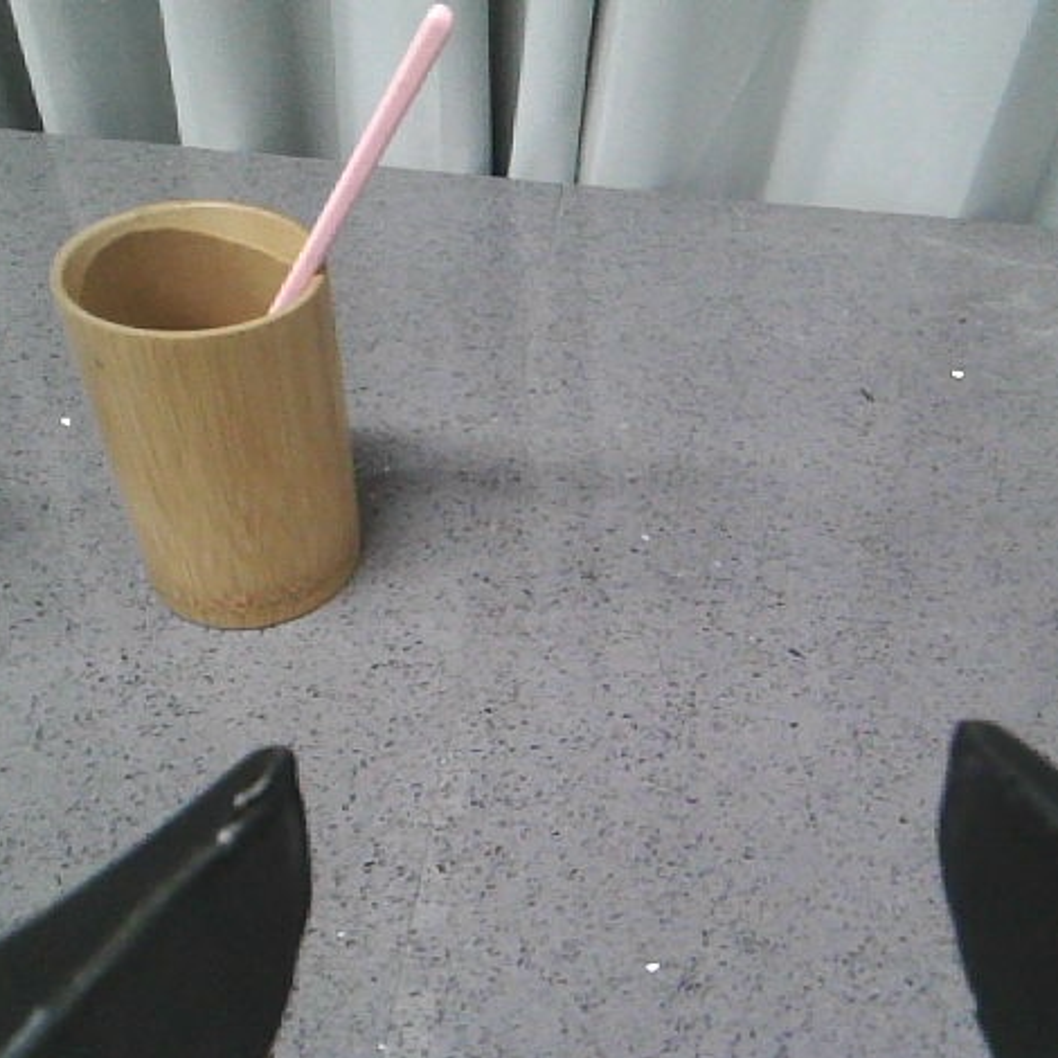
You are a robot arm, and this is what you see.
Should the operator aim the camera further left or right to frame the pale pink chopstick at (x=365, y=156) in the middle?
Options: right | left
left

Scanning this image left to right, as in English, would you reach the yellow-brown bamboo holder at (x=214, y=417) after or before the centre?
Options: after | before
before

